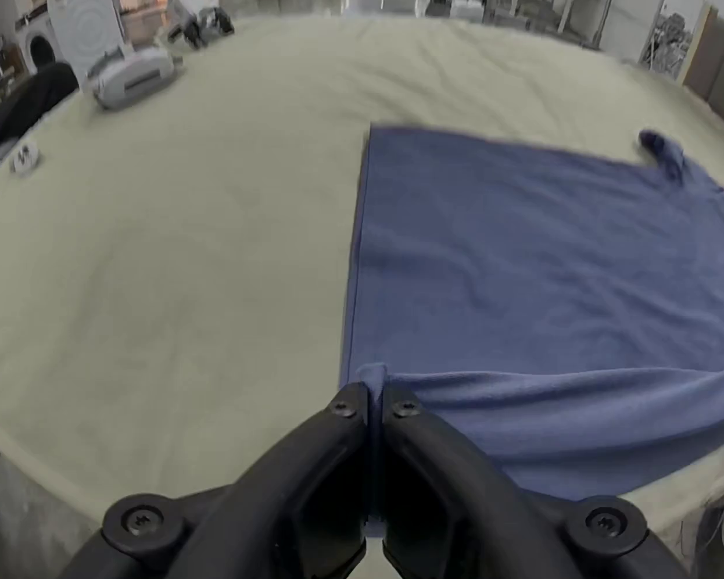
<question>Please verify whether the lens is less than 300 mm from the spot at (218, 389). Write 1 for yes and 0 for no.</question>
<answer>1</answer>
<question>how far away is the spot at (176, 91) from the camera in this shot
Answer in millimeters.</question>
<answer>It's roughly 457 mm from the lens.</answer>
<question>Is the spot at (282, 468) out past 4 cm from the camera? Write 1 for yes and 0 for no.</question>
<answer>1</answer>
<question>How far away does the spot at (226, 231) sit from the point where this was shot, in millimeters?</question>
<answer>About 280 mm from the camera.</answer>
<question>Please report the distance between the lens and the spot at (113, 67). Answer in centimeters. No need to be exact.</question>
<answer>Maybe 39 cm.</answer>
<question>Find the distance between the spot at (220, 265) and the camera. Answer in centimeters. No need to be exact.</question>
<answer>Approximately 26 cm.</answer>
